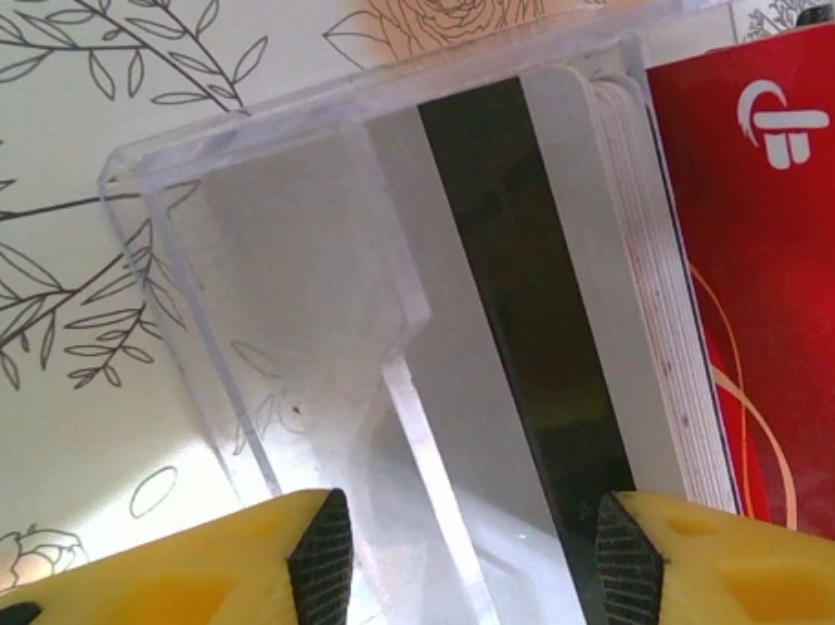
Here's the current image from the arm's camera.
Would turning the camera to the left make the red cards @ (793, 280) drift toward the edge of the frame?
yes
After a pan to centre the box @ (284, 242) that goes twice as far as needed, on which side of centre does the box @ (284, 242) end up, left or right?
right
